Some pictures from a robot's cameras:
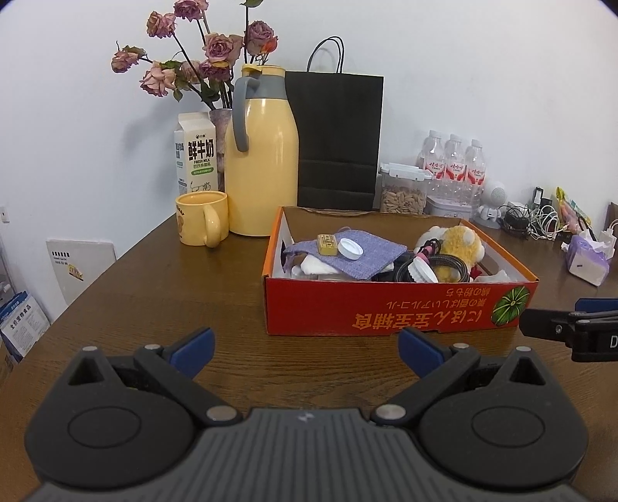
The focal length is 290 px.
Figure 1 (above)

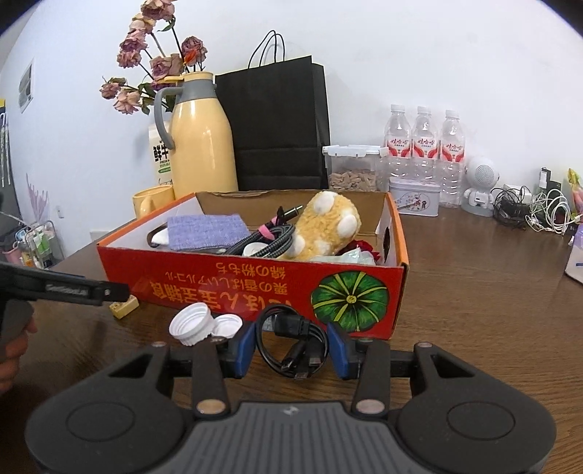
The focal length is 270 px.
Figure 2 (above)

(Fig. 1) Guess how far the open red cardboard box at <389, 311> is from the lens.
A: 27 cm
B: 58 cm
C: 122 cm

A: 27 cm

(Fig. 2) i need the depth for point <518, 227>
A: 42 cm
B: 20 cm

A: 42 cm

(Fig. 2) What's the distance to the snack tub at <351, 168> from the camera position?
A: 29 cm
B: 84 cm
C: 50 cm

C: 50 cm

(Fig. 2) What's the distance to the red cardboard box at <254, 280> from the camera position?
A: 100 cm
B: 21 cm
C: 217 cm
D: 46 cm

B: 21 cm

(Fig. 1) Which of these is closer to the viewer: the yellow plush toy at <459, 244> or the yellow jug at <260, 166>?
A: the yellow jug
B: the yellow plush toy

B: the yellow plush toy

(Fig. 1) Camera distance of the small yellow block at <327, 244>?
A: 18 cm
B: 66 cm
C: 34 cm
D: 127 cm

C: 34 cm

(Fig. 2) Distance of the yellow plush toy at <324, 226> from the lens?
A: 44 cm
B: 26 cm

B: 26 cm

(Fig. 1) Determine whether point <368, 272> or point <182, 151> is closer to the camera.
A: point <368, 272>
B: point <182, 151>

A: point <368, 272>

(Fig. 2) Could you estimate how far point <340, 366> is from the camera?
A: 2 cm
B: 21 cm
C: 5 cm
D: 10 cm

D: 10 cm

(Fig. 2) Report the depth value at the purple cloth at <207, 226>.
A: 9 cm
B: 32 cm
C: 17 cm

B: 32 cm

